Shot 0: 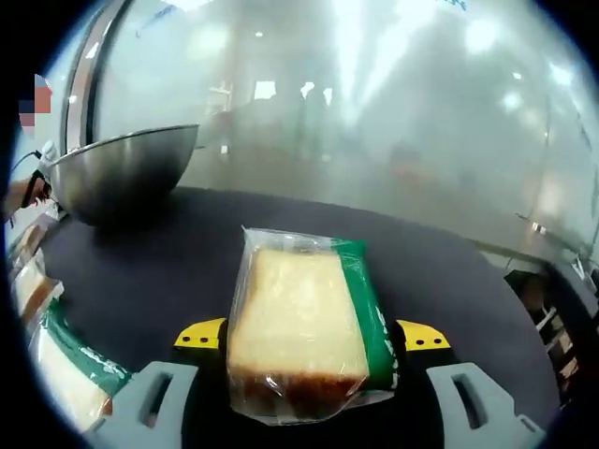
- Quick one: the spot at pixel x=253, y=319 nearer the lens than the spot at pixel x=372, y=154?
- yes
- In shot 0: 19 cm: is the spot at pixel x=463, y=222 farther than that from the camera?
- yes
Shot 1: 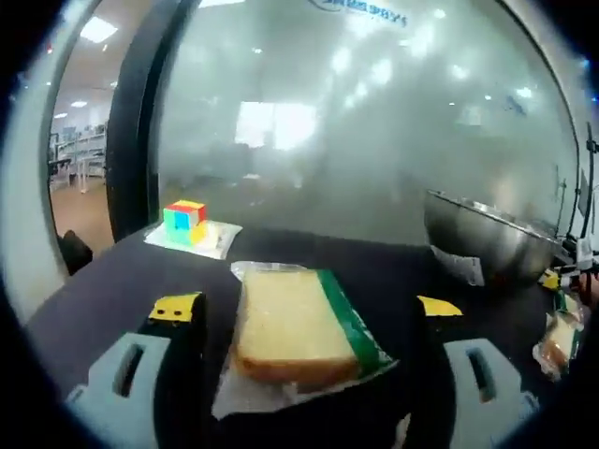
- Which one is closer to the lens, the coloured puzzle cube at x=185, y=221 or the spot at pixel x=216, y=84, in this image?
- The coloured puzzle cube at x=185, y=221 and the spot at pixel x=216, y=84 differ in depth, and the closer of them is the coloured puzzle cube at x=185, y=221.
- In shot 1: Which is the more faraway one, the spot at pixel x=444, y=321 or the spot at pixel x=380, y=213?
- Checking the spot at pixel x=444, y=321 against the spot at pixel x=380, y=213, the farther from the camera turns out to be the spot at pixel x=380, y=213.
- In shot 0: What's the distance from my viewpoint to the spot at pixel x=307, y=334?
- From the lens, the spot at pixel x=307, y=334 is about 8.4 cm away.
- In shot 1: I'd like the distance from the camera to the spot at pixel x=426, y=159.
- The camera is separated from the spot at pixel x=426, y=159 by 35.2 cm.
